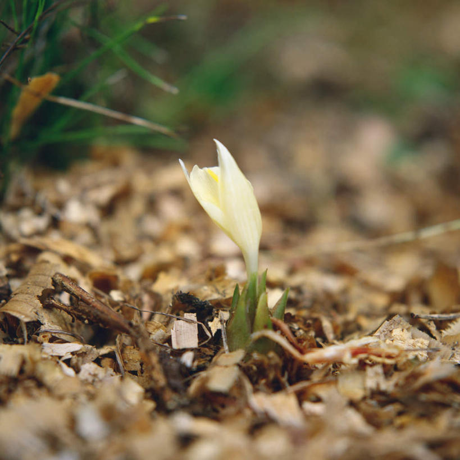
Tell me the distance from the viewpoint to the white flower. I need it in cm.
18.6 cm.
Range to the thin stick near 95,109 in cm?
24.7 cm.
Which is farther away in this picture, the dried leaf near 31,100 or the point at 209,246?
The point at 209,246.
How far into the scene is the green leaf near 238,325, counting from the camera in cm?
19.1 cm.
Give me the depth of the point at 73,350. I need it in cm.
19.3 cm.
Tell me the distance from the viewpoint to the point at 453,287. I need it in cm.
25.3 cm.
